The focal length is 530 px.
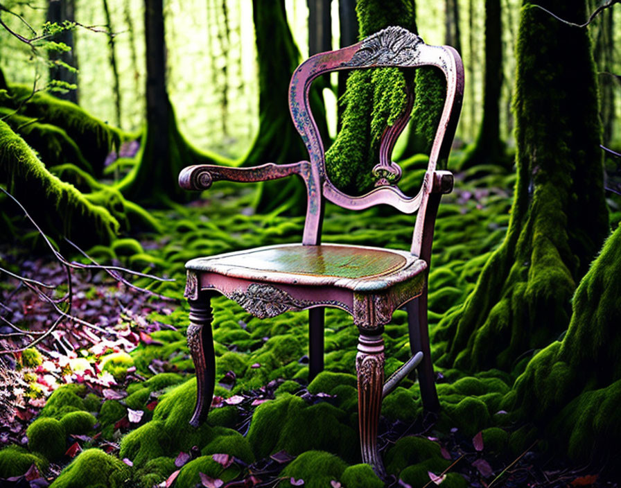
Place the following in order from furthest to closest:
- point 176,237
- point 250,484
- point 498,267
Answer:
point 176,237
point 498,267
point 250,484

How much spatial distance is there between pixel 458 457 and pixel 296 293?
2.77ft

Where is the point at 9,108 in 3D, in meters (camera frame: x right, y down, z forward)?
(-2.24, -1.01, 3.95)

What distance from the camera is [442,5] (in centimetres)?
1070

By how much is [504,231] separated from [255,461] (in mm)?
2755

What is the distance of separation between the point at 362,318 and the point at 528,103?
5.00 ft

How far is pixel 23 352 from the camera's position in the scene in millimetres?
2549

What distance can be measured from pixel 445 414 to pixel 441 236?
2.24 m

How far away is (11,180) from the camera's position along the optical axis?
2789 mm

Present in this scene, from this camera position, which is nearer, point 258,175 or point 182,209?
point 258,175

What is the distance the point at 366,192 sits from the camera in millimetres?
2248

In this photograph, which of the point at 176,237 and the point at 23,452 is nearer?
the point at 23,452

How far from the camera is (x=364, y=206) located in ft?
7.23

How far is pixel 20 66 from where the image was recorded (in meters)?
6.28

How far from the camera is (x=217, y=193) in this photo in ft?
21.2

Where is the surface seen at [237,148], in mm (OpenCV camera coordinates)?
(-1772, -2309, 12906)

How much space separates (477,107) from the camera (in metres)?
12.5

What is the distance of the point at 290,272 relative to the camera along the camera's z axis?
1725 mm

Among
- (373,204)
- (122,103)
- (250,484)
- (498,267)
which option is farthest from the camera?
(122,103)

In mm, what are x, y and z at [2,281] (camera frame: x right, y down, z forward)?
(-2033, 249, 3514)

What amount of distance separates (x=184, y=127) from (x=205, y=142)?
23.8 inches

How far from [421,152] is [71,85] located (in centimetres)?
349

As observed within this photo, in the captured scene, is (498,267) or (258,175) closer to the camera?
(258,175)
